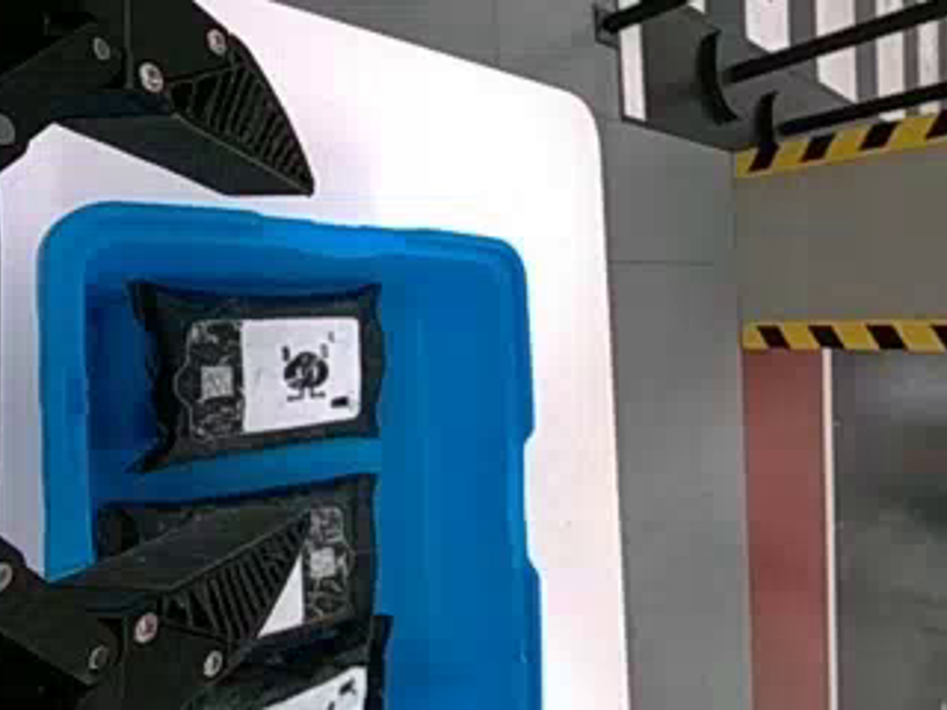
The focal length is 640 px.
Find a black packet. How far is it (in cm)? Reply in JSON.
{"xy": [267, 362], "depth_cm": 31.4}
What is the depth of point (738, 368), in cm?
236.7
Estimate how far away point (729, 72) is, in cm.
226.7
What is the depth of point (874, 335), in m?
2.055
